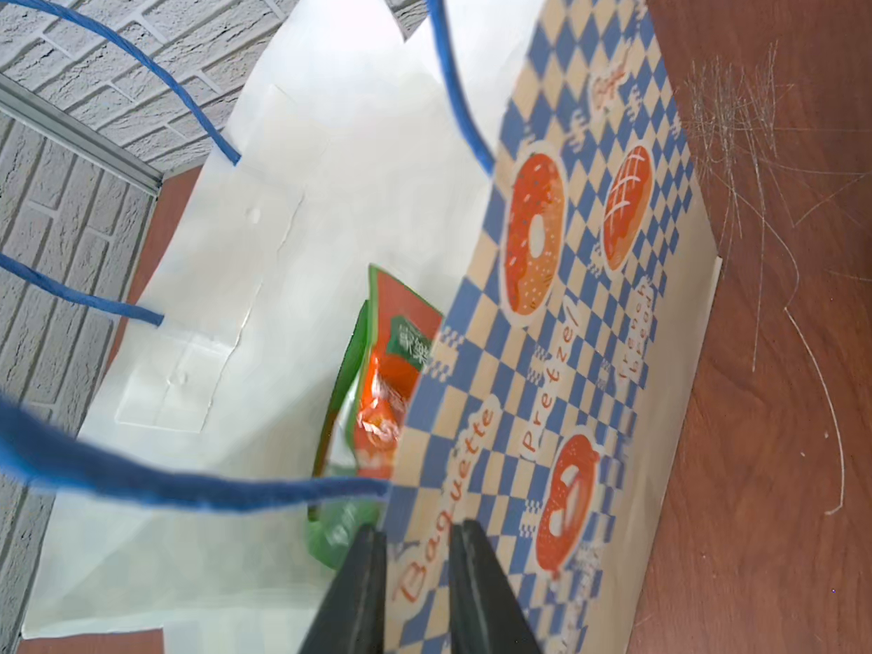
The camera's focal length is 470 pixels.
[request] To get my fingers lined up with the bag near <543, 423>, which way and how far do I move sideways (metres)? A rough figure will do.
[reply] Right: 0.04 m
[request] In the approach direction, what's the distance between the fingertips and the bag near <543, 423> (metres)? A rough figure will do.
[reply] 0.06 m
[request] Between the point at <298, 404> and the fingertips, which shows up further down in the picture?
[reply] The fingertips
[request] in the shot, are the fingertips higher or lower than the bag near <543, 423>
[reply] Lower
